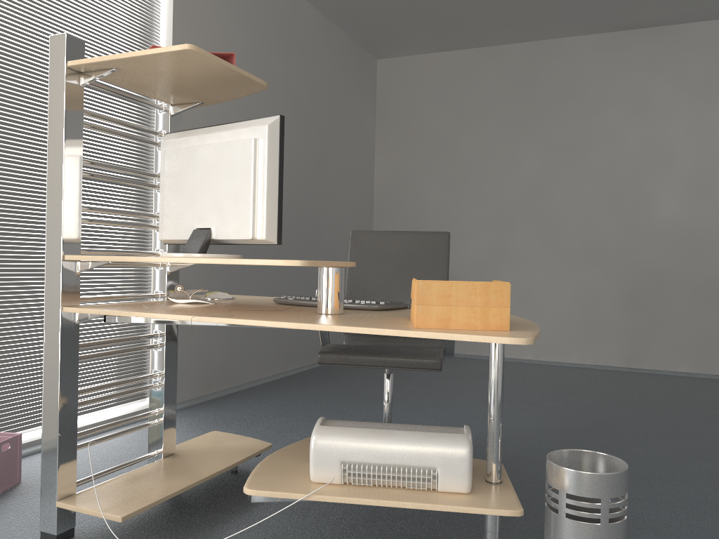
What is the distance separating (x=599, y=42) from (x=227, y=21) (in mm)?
3387

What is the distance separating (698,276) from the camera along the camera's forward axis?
525 cm

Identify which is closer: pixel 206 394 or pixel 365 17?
pixel 206 394

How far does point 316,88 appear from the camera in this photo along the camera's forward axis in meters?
5.21

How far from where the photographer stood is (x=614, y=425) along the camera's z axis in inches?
139

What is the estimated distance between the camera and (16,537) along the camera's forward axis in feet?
6.41

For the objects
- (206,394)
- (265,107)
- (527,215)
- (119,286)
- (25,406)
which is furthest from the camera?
(527,215)

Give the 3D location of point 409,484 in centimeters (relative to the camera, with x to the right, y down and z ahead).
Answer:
(13, 58, 168)

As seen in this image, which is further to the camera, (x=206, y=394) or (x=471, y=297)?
(x=206, y=394)

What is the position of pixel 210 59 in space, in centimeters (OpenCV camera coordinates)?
(-43, -60, 178)

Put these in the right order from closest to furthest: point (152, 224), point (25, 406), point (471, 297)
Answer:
point (471, 297), point (152, 224), point (25, 406)

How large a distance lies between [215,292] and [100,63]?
0.98 m

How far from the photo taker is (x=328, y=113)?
5419mm

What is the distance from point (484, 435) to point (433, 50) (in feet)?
13.6

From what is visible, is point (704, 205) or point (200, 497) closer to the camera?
point (200, 497)

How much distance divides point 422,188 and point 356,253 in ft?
11.1

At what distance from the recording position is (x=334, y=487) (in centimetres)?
167

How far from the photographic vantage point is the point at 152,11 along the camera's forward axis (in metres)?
3.52

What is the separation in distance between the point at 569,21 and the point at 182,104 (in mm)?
4150

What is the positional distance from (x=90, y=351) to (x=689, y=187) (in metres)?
4.80

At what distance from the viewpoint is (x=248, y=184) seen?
1797 mm

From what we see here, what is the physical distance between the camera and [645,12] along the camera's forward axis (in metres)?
5.08

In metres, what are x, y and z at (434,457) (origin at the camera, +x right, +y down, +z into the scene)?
(0.20, 0.49, 1.63)
